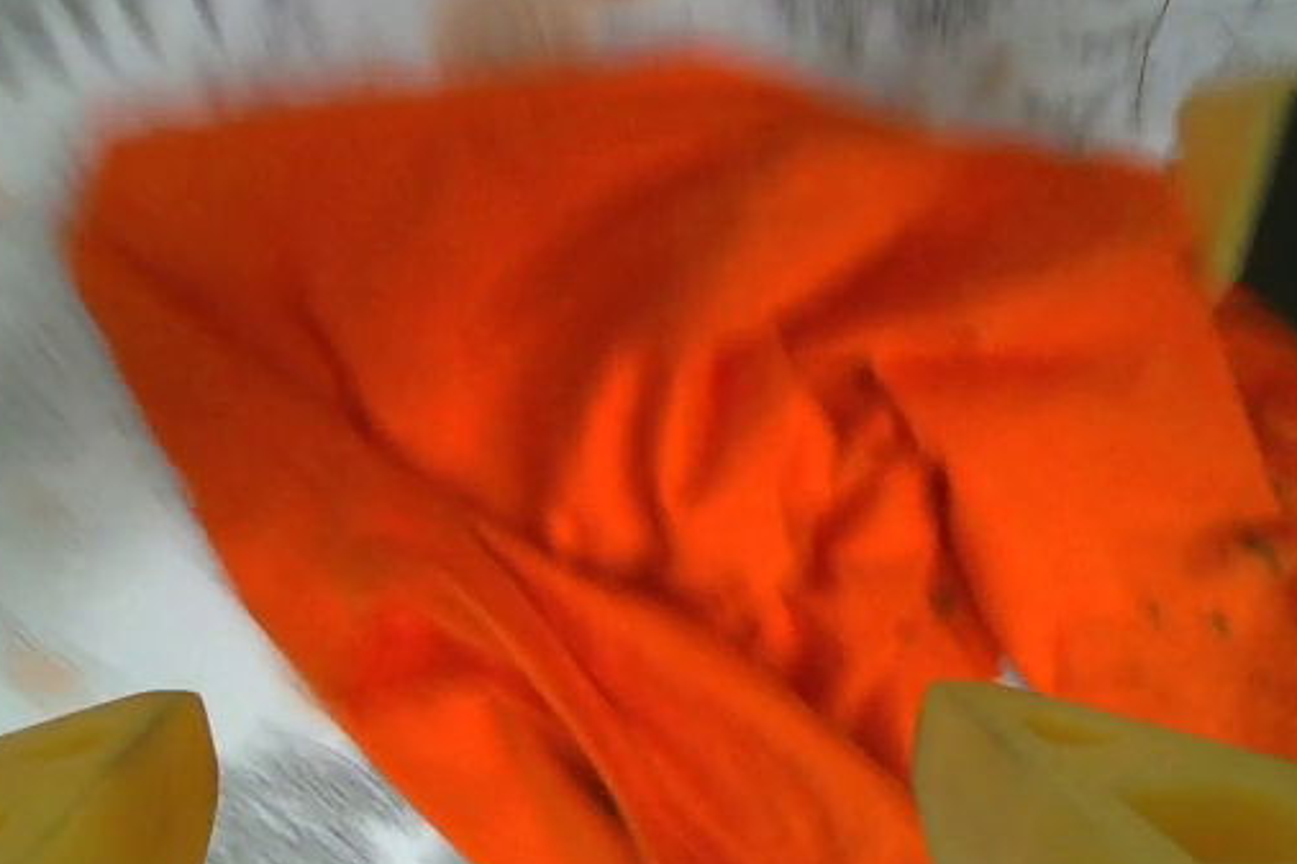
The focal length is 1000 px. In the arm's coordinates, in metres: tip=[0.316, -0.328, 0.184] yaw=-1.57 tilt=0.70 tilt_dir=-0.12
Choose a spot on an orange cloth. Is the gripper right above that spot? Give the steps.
Orange cloth: pixel (634, 421)
Spot straight below the gripper: (499, 659)
Error right in the image ≈ 0.031 m
Error up in the image ≈ 0.054 m
Image right, in the arm's axes = (cos(yaw), sin(yaw)) = (cos(-1.57), sin(-1.57)) = (0.001, -1.000)
Image up, in the arm's axes = (-sin(yaw), cos(yaw)) = (1.000, 0.001)
Move = error right * image right + error up * image up = 0.031 * (0.001, -1.000) + 0.054 * (1.000, 0.001) = (0.054, -0.031) m
Goal = tip + move = (0.316, -0.328) + (0.054, -0.031) = (0.370, -0.359) m
Length of the move = sqrt(0.054^2 + (-0.031)^2) = 0.062 m
Lined up (within 0.02 m)? 0.062 >= 0.02, so no
